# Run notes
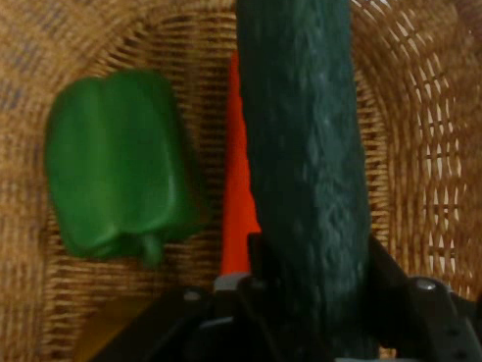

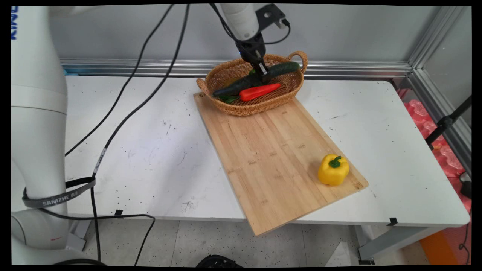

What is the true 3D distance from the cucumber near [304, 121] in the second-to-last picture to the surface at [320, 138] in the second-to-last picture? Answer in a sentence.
The distance of the cucumber near [304, 121] in the second-to-last picture from the surface at [320, 138] in the second-to-last picture is about 0.6cm.
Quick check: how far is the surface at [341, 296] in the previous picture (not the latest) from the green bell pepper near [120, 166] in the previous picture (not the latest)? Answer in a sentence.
Measured point to point, the surface at [341, 296] in the previous picture (not the latest) and the green bell pepper near [120, 166] in the previous picture (not the latest) are 14.6cm apart.
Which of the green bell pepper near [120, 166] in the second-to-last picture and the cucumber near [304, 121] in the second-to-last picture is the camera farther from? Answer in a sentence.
Of the green bell pepper near [120, 166] in the second-to-last picture and the cucumber near [304, 121] in the second-to-last picture, the more remote from the camera is the green bell pepper.
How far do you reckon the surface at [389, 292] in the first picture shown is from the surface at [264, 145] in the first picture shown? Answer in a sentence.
As the crow flies, the surface at [389, 292] in the first picture shown to the surface at [264, 145] in the first picture shown is 4.5cm.
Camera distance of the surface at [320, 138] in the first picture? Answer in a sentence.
The surface at [320, 138] in the first picture has a depth from the camera of 14.1cm.
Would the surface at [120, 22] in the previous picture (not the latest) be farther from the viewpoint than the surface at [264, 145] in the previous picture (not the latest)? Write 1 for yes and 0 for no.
1
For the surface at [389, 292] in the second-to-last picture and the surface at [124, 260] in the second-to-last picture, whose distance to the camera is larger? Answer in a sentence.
Of the surface at [389, 292] in the second-to-last picture and the surface at [124, 260] in the second-to-last picture, the one with the larger depth is the surface at [124, 260] in the second-to-last picture.
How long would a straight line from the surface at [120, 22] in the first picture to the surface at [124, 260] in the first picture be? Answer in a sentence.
The segment joining the surface at [120, 22] in the first picture and the surface at [124, 260] in the first picture has a length of 12.4cm.
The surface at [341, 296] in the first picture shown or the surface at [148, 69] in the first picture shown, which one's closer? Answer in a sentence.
Between the surface at [148, 69] in the first picture shown and the surface at [341, 296] in the first picture shown, the one more in the foreground is the surface at [341, 296] in the first picture shown.
